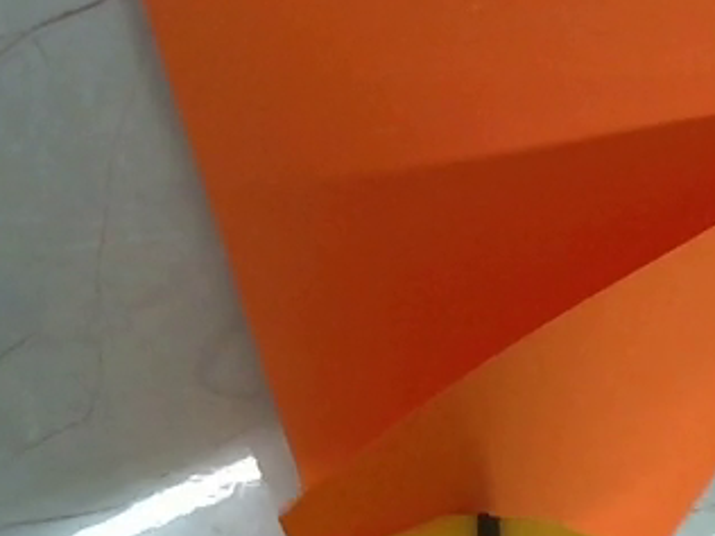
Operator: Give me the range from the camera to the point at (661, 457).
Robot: 13.5 centimetres
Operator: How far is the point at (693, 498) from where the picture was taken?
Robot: 14.1 centimetres
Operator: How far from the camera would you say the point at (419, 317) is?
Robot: 11.9 centimetres
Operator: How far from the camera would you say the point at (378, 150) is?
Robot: 11.1 centimetres
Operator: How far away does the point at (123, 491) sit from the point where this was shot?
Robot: 11.2 centimetres
